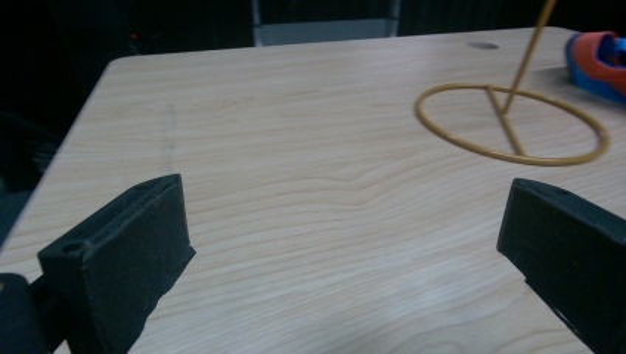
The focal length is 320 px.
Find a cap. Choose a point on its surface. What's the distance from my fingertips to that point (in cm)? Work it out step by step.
Where the fingertips would meet: pixel (340, 198), depth: about 11.4 cm
Cap: pixel (601, 62), depth: about 31.8 cm
Ahead = object depth - fingertip depth = 31.8 - 11.4 = 20.4 cm
Right of the fingertips: about 27.8 cm
Down from the fingertips: about -12.2 cm
Straight-line distance = sqrt(ahead^2 + right^2 + down^2) = sqrt(20.4^2 + 27.8^2 + (-12.2)^2) = 36.6 cm
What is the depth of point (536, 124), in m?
0.292
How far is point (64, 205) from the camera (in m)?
0.199
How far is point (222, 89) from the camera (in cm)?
35.5
